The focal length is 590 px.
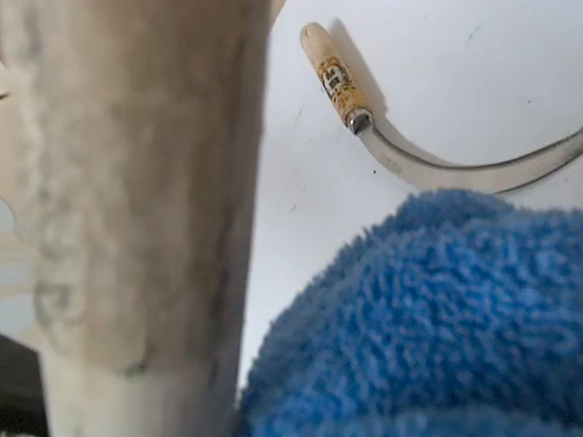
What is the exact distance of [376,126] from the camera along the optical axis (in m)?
0.37

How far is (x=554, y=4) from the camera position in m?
0.28

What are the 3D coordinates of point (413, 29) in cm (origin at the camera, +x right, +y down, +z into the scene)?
(8.1, -11.8, 37.9)

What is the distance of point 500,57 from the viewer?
30.5 cm

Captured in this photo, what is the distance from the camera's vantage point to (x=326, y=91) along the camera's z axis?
16.21 inches

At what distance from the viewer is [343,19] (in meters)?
0.46

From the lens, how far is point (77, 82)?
0.05 m

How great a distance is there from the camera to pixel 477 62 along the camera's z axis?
31.9 cm

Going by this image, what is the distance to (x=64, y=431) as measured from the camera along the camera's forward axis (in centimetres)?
6.8

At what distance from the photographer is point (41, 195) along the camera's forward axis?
5.4 cm

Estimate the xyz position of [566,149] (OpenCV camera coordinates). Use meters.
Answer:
(0.121, -0.029, 0.253)
